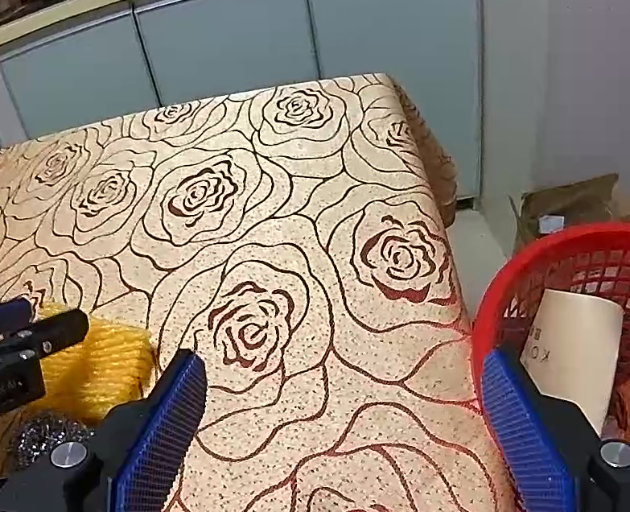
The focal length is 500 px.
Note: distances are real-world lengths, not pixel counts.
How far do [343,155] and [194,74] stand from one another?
755mm

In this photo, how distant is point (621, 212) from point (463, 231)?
1.546ft

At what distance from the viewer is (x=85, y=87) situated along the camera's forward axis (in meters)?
0.98

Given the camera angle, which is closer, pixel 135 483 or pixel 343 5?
pixel 135 483

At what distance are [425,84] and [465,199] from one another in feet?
1.26

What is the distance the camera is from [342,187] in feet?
1.12

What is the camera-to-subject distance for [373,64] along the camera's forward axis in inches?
40.38

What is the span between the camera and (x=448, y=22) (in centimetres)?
96.8

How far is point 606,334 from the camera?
0.765ft

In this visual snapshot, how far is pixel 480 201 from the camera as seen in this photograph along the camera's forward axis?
1305mm

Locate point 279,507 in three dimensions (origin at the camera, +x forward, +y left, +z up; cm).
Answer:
(18.4, 1.6, -10.3)

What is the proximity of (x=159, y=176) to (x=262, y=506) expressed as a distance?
294 mm

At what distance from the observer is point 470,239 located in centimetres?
127.3

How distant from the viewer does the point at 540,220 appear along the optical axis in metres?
0.99

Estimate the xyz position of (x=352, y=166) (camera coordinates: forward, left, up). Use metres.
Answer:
(0.360, -0.027, 0.066)

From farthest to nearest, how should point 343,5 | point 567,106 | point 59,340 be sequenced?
1. point 343,5
2. point 567,106
3. point 59,340

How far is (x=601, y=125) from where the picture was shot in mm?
866

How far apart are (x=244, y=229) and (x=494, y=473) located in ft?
0.71

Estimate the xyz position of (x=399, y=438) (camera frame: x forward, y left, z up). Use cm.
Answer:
(19.9, -3.5, -7.8)

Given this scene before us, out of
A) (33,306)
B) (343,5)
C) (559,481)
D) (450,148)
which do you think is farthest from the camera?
(450,148)

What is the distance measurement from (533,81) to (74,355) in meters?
0.89

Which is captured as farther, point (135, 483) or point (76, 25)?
point (76, 25)

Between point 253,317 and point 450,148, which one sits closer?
point 253,317
